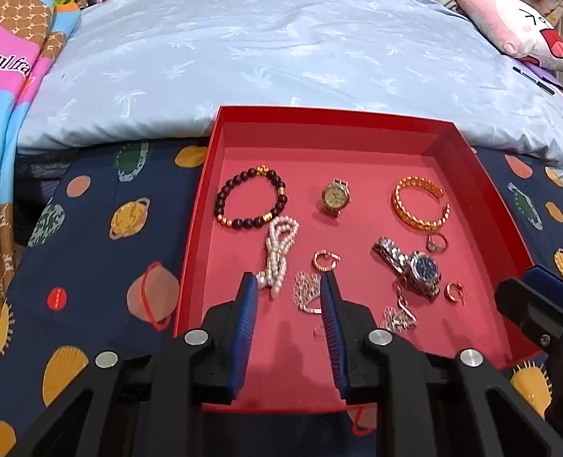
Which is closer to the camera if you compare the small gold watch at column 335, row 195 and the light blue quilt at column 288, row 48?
the small gold watch
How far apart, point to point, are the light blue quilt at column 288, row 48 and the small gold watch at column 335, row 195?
26.5 cm
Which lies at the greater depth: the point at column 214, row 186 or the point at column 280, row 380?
the point at column 214, row 186
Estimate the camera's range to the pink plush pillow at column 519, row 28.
52.6 cm
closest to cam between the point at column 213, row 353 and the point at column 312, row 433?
the point at column 213, row 353
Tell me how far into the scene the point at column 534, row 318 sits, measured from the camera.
8.8 cm
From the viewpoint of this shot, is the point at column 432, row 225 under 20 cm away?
no
